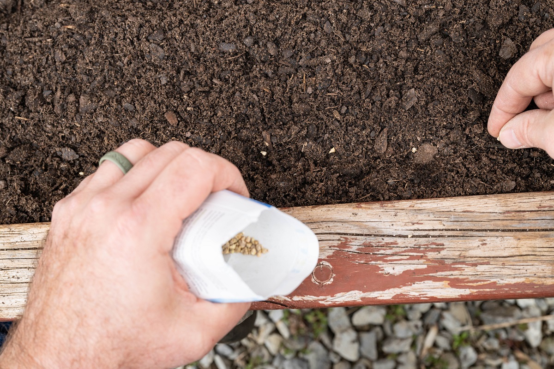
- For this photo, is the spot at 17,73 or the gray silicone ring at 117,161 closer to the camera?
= gray silicone ring at 117,161
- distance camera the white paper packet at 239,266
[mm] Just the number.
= 420
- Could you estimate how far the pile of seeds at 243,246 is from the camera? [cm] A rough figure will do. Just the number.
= 41
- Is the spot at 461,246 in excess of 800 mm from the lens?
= No.
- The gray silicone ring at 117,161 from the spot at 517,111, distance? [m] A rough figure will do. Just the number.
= 0.30
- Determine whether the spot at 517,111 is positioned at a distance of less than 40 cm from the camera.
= No.
